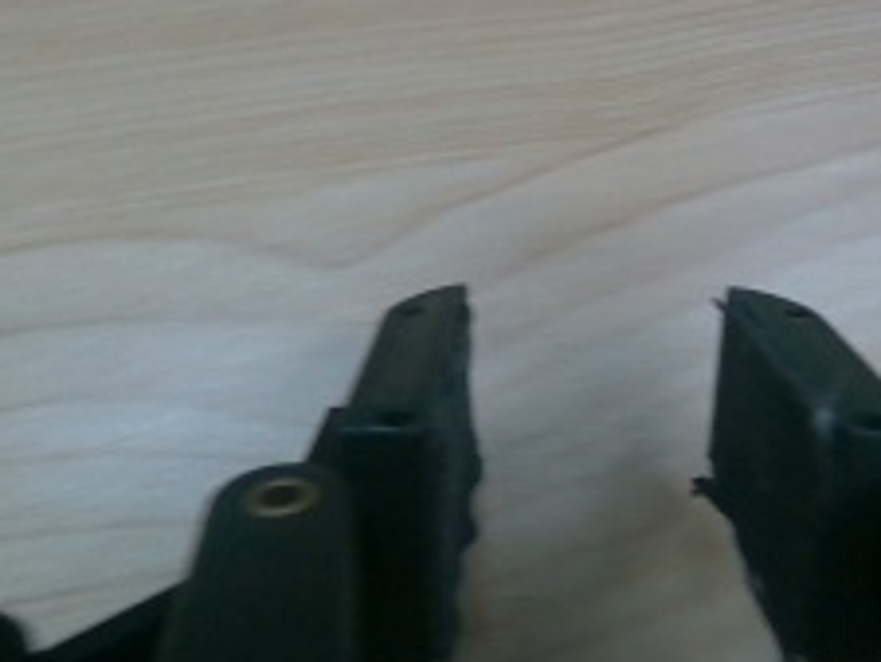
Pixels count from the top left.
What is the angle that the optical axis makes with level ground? Roughly 64°.
